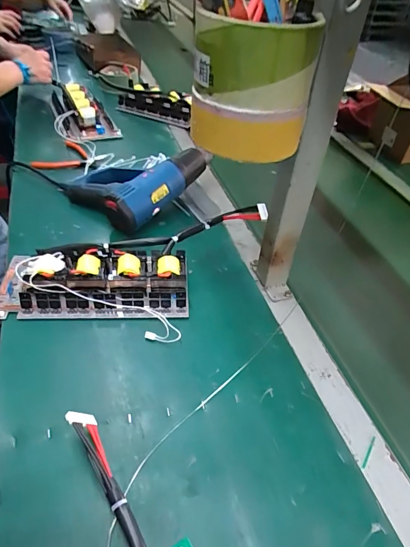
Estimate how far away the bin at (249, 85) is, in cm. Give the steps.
Endpoints: (259, 22), (259, 164)
Physical size: about 14.1 cm
Size in the image = 164 - 22 = 142 px
Focal length: about 380 px
Distance = focal length * physical size / size in the image = 380 * 14.1 / 142 = 37.7 cm
